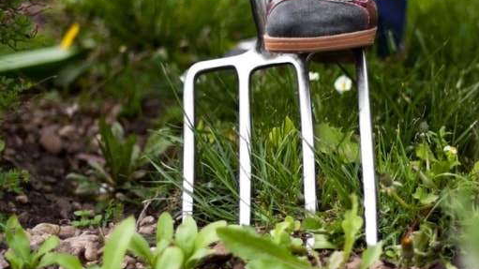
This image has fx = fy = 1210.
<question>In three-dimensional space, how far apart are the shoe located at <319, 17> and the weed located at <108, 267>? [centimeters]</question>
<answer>35.0 cm.</answer>
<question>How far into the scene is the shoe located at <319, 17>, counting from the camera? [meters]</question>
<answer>1.271 m.</answer>
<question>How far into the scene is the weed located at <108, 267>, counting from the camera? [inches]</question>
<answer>43.3 in.</answer>
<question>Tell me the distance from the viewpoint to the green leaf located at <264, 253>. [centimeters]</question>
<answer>112.5 cm.</answer>
